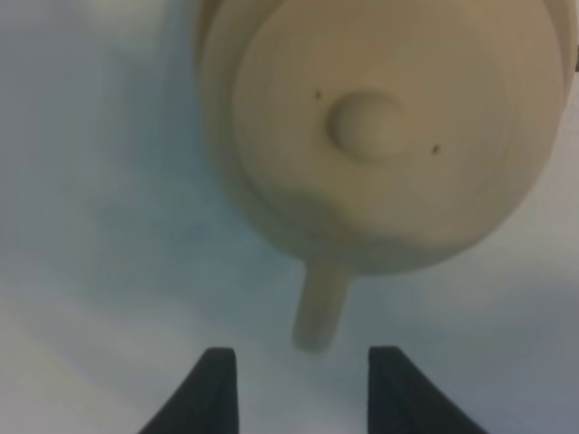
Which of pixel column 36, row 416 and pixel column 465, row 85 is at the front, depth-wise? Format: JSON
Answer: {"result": "pixel column 465, row 85"}
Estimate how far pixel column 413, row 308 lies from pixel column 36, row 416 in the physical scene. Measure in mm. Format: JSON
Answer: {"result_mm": 168}
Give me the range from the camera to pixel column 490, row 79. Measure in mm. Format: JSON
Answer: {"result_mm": 127}
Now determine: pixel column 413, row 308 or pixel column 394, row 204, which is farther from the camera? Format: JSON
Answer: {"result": "pixel column 413, row 308"}
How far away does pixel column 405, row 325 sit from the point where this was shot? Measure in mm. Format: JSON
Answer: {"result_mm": 220}
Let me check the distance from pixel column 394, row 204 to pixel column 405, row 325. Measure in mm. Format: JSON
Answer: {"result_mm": 98}
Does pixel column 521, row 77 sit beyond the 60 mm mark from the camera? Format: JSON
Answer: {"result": true}
